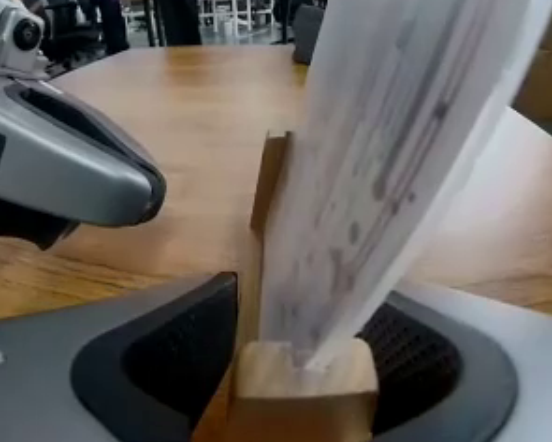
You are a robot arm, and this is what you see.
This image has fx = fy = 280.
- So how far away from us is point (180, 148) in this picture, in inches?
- About 11.4in from the camera.
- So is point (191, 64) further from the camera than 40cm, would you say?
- yep
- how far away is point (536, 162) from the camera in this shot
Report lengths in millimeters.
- The camera is 255mm from point (536, 162).
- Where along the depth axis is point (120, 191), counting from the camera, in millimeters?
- About 105mm from the camera.
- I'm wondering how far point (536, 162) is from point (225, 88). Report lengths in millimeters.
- It's about 473mm.
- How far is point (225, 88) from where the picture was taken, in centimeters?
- Looks like 44.7cm.
